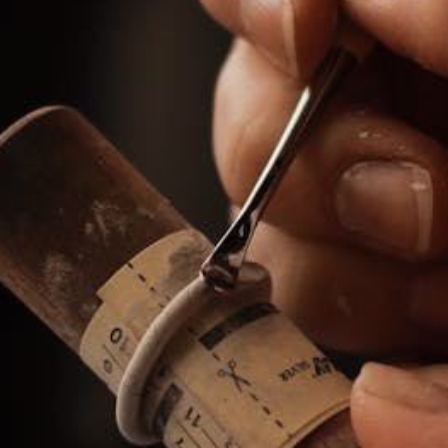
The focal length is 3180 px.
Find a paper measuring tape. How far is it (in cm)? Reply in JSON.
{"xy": [212, 370], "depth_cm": 35.6}
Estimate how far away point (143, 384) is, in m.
0.359
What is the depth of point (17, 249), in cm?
36.6
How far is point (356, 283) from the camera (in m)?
0.436
